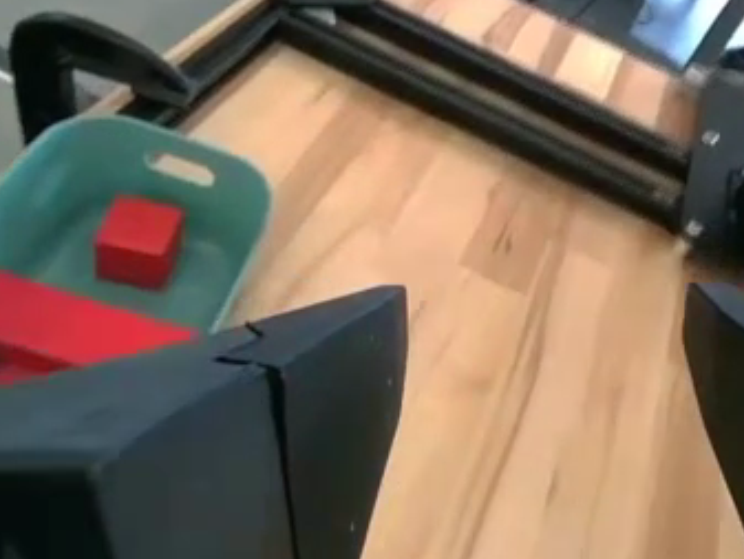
The side-to-side move that centers the gripper on the teal bin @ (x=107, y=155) is 0.187 metres left.
With the gripper as reference, the red block @ (x=142, y=228) sits to the left.
The axial distance from the jaws to the red block @ (x=142, y=228) is 0.208 metres.
